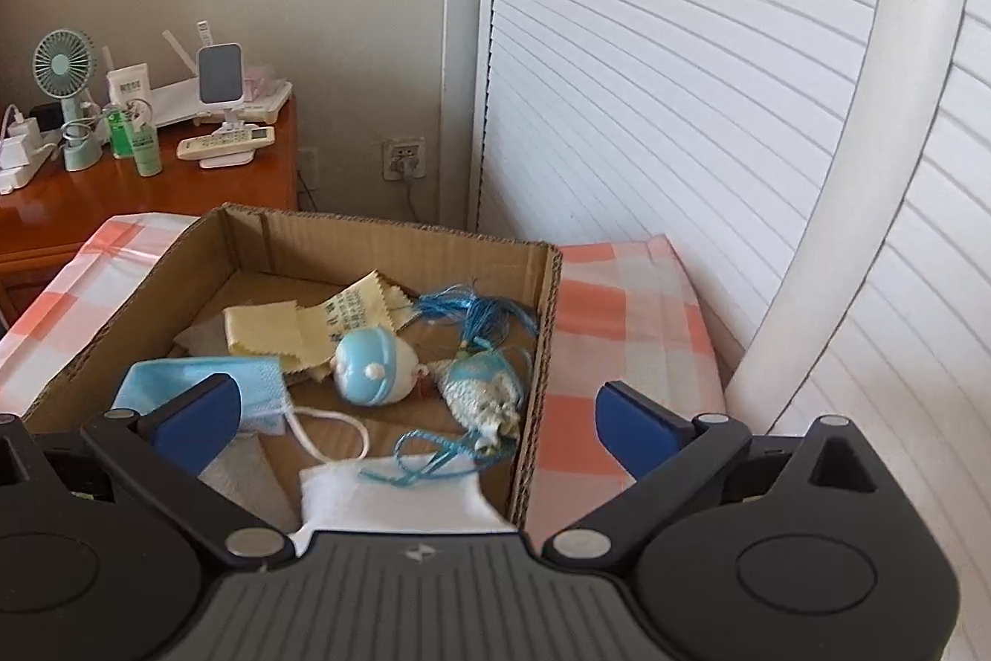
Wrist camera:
[request] Which edge of the photo, right or left, is the yellow cloth at (305, 325) farther from?
[reply] right
[request] In a list sorted by increasing x-coordinate, would an object exactly at the image centre come before or after the yellow cloth at (305, 325)?
[reply] after
